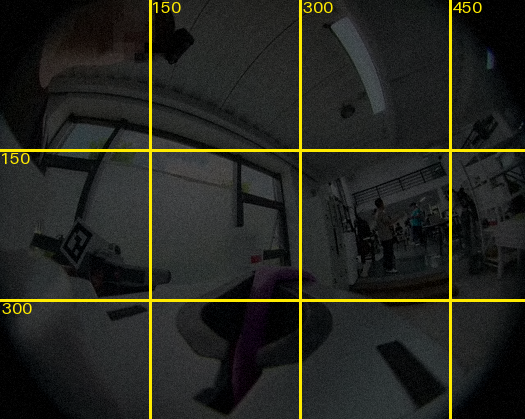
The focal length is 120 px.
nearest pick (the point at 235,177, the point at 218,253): The point at 218,253
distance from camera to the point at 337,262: 1.6 meters
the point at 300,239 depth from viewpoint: 1.8 meters
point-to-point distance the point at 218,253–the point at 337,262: 1.6 meters
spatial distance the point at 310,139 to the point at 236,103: 1.3 meters
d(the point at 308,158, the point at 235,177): 1.7 meters
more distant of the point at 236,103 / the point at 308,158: The point at 308,158
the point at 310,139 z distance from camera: 1.9 meters
